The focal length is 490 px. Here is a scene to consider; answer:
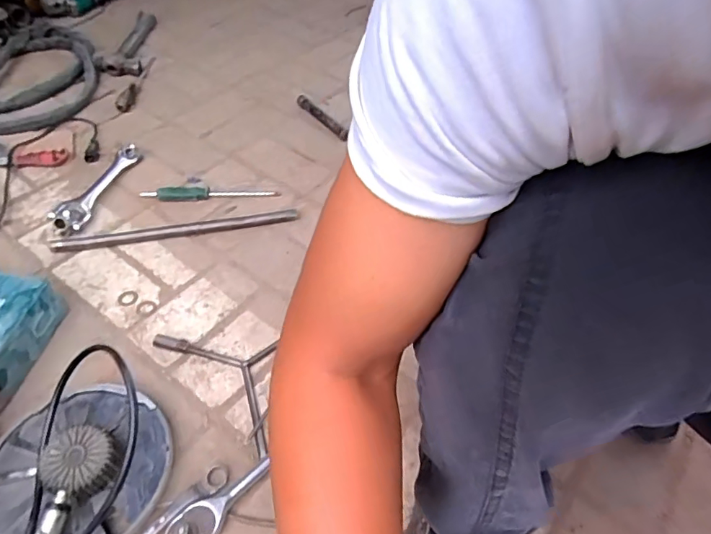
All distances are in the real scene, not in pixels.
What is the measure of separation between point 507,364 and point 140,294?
2.224ft

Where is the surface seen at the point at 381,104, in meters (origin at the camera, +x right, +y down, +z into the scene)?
(0.010, -0.063, 0.191)

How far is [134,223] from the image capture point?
2.786 feet

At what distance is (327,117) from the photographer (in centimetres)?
110.7

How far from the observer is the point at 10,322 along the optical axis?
0.622m

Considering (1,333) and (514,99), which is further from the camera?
(1,333)

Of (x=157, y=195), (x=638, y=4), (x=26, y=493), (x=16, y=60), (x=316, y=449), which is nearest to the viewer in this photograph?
(x=638, y=4)

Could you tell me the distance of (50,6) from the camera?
1.406 meters

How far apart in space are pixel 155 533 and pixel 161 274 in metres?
0.394

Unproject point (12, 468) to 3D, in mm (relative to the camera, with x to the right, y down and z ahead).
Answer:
(-378, 222, 541)

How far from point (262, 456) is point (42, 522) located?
223 millimetres

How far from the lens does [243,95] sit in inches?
46.54

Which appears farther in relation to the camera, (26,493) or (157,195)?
(157,195)

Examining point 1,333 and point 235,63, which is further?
point 235,63

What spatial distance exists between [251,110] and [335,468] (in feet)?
3.311

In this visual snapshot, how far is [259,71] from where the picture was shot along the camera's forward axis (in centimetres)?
127.8

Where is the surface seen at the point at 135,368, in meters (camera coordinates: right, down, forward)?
(-0.294, 0.136, 0.659)

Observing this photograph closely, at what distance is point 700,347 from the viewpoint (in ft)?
0.575

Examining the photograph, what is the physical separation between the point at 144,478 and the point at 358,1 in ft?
4.952

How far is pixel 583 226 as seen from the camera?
0.560 ft

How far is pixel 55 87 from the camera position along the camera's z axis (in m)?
1.125

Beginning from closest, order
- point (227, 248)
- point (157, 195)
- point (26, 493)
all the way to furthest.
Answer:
point (26, 493), point (227, 248), point (157, 195)

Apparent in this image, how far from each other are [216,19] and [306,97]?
0.587 m
